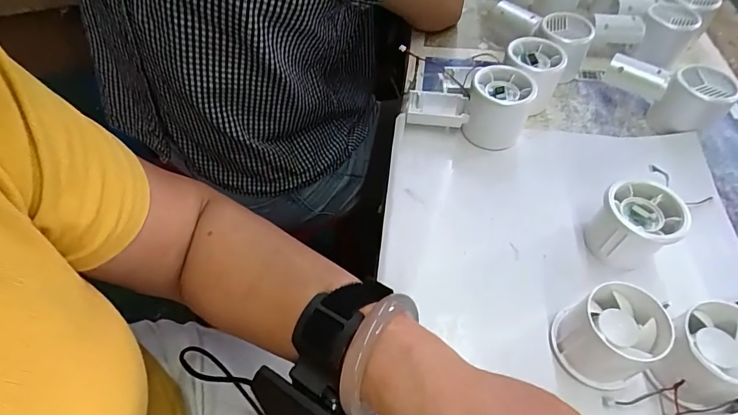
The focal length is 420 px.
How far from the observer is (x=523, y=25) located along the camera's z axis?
0.477 meters

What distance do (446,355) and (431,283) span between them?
125 millimetres

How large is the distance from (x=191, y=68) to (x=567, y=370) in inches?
16.61

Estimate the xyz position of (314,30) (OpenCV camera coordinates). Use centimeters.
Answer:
(-5.5, -18.1, 43.0)

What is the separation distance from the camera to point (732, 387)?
0.248 meters

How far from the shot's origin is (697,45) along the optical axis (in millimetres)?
506

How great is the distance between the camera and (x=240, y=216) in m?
0.299

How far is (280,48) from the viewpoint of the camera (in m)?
0.425

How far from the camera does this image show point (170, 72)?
1.417 feet

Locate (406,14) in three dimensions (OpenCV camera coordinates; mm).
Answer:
(42, -215, 467)

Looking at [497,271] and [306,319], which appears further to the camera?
[497,271]

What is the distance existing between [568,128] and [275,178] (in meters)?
0.353

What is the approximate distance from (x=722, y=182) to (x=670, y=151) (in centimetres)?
5.1

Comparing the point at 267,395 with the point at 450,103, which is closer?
the point at 267,395

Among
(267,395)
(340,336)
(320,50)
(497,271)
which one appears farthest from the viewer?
(320,50)

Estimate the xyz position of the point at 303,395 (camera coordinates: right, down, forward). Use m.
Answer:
(-0.035, 0.102, 0.232)

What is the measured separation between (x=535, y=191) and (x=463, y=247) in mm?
89

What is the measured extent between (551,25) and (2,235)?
1.633ft

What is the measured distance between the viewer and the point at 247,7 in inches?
14.61

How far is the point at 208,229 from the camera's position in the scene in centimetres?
28.5

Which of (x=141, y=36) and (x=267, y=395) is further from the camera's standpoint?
(x=141, y=36)

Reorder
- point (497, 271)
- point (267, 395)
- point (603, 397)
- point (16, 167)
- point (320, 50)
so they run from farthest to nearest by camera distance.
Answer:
point (320, 50) > point (497, 271) > point (603, 397) > point (267, 395) > point (16, 167)

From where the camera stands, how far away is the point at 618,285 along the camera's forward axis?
10.89 inches
